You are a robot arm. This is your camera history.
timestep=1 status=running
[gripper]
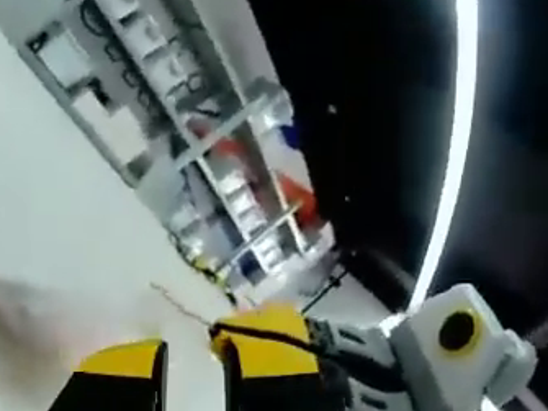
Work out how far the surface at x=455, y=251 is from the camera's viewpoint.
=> Maybe 3.5 m.
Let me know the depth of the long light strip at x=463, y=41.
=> About 1.6 m from the camera.
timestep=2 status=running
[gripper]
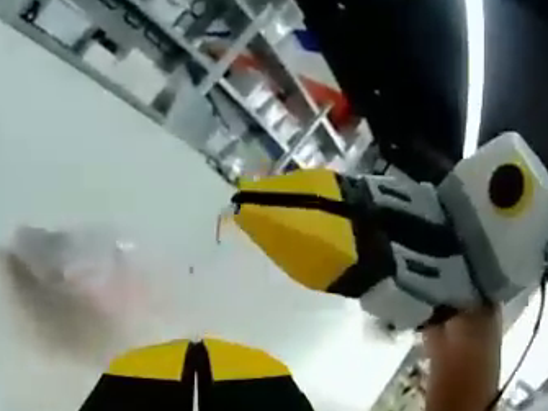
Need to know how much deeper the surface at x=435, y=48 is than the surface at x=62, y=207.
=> The surface at x=435, y=48 is 2.8 m farther back.
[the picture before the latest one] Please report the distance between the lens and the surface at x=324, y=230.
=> Looks like 5.8 m.
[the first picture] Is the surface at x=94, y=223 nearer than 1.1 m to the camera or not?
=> Yep.
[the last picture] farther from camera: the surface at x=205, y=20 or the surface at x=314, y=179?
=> The farther one is the surface at x=205, y=20.
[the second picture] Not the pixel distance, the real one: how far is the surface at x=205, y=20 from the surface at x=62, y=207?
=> Close to 3.4 m.
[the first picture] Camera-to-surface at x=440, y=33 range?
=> Maybe 2.1 m.
